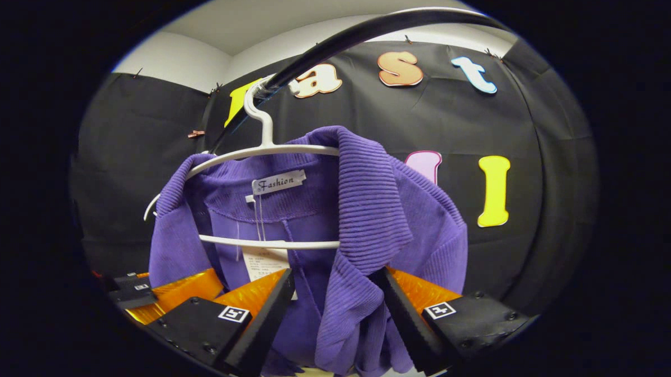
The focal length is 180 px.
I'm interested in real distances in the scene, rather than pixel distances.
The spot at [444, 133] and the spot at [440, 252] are 23 inches apart.
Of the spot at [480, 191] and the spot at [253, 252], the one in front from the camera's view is the spot at [253, 252].
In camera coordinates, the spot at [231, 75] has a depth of 52 inches.
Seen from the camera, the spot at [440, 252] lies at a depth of 5 inches.
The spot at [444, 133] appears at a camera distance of 20 inches.
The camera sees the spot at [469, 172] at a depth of 19 inches.
